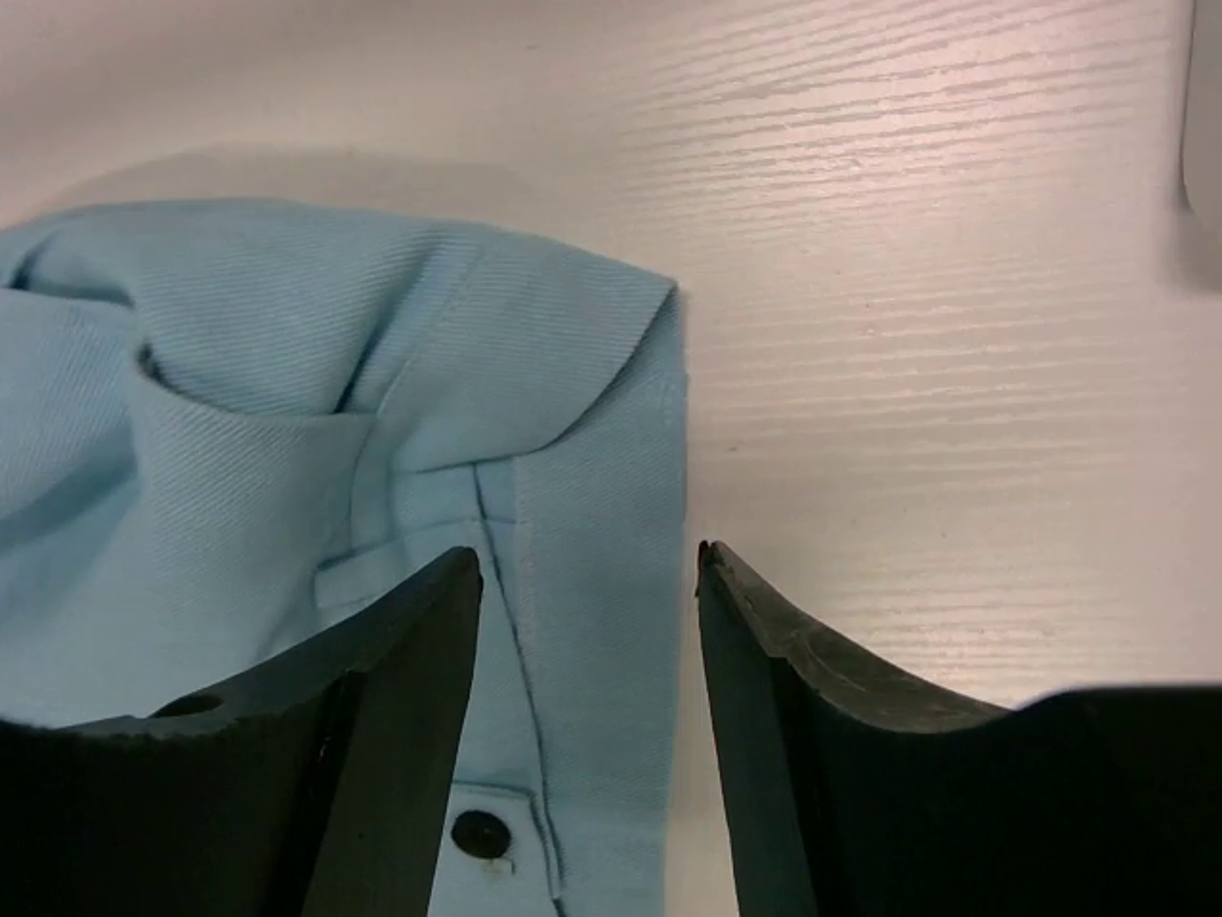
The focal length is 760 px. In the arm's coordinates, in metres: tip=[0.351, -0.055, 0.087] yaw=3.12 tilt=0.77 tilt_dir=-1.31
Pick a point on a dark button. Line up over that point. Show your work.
Dark button: at (480, 833)
Going straight down, the gripper lands at: (653, 505)
Offset right in the image ≈ -0.052 m
Offset up in the image ≈ -0.101 m
Image right, in the arm's axes = (cos(yaw), sin(yaw)) = (cos(3.12), sin(3.12)) = (-1.000, 0.022)
Image up, in the arm's axes = (-sin(yaw), cos(yaw)) = (-0.022, -1.000)
Move = offset right * image right + offset up * image up = -0.052 * (-1.000, 0.022) + (-0.101) * (-0.022, -1.000) = (0.054, 0.100) m
Goal = tip + move = (0.351, -0.055) + (0.054, 0.100) = (0.405, 0.045) m
Length of the move = sqrt(0.054^2 + 0.100^2) = 0.114 m
Already lined up (within 0.02 m)? 0.114 >= 0.02, so no
